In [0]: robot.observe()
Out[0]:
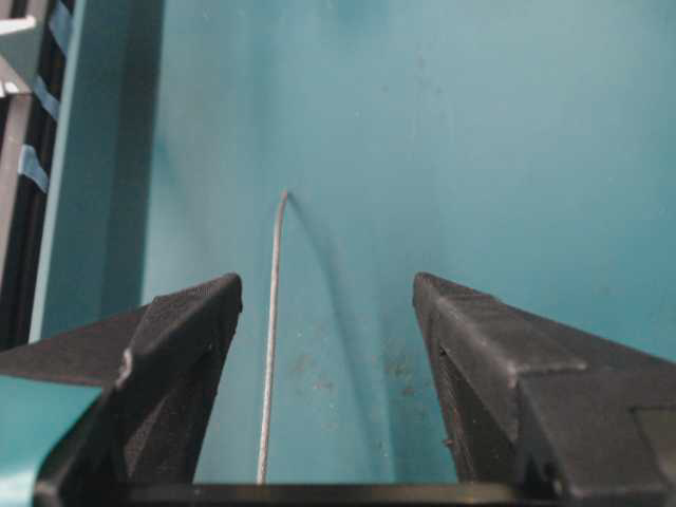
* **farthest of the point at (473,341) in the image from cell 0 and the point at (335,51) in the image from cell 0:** The point at (335,51) in the image from cell 0.
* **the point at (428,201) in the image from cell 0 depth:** 23.8cm.
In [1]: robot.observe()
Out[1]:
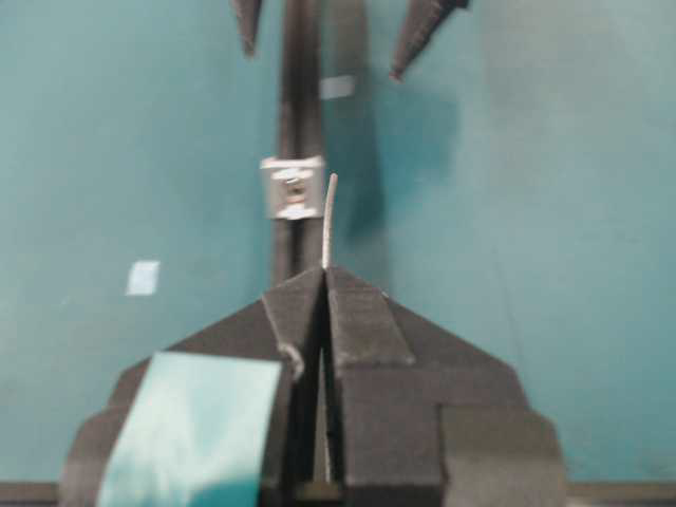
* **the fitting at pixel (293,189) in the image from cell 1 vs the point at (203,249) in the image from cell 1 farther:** The point at (203,249) in the image from cell 1.
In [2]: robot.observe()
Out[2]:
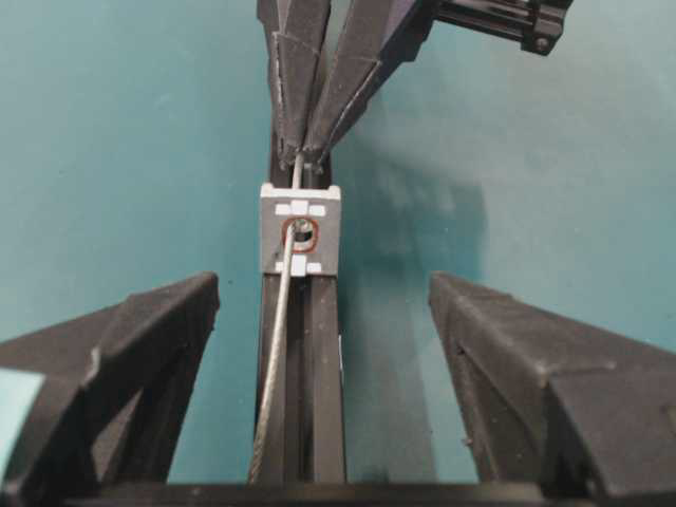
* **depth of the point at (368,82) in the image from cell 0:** 25.7cm.
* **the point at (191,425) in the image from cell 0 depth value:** 12.7cm.
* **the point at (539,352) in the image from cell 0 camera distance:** 9.9cm.
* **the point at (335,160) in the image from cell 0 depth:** 24.6cm.
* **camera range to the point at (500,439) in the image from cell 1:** 7.9cm.
